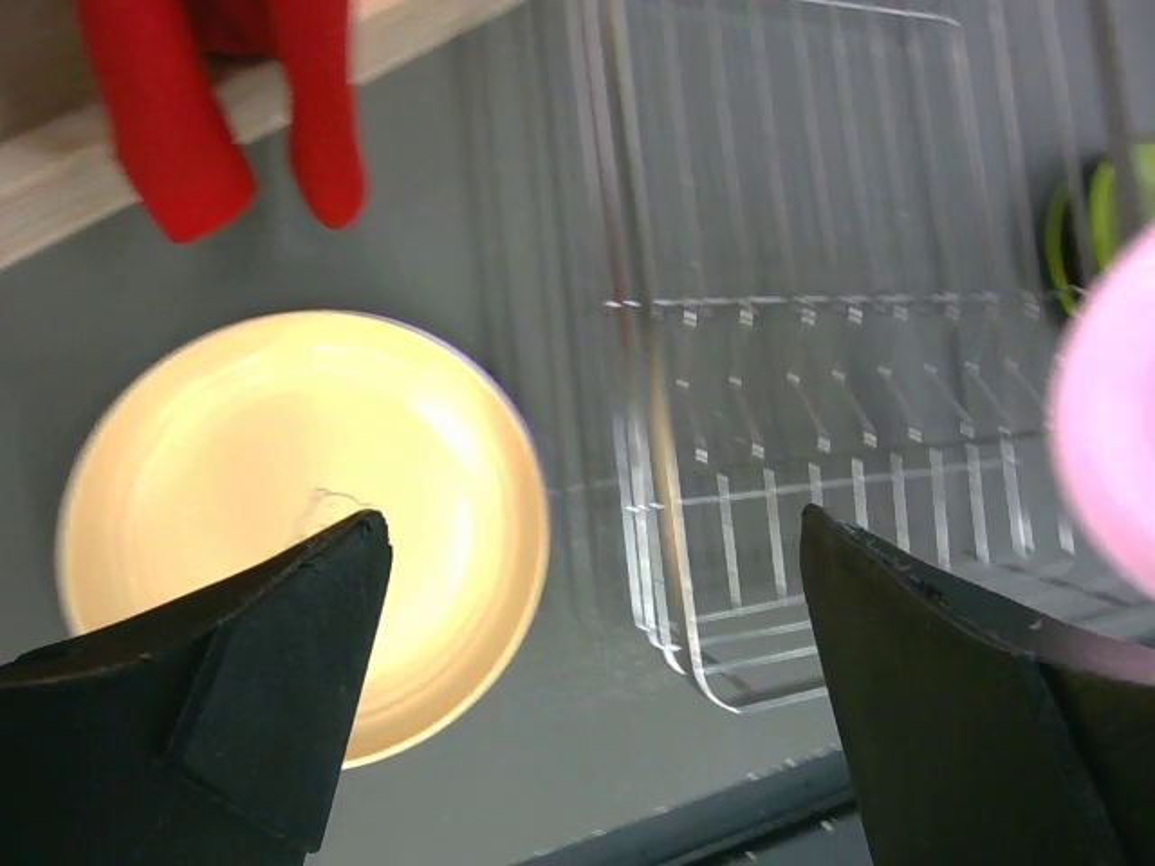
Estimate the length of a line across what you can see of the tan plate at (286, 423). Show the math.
Real span ≈ 20.0 cm
Edge pixels: (108, 413), (529, 621)
Span in pixels = √((529 − 108)² + (621 − 413)²) = 470 px
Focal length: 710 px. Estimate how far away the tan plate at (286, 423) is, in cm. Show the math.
Distance from the camera = focal length × real span / span in pixels = 710 × 20.0 / 470 = 30.2 cm
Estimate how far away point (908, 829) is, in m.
0.097
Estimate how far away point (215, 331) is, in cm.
33.3
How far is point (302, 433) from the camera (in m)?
0.330
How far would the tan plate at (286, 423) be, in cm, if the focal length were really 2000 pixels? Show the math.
Distance from the camera = focal length × real span / span in pixels = 2000 × 20.0 / 470 = 85.1 cm
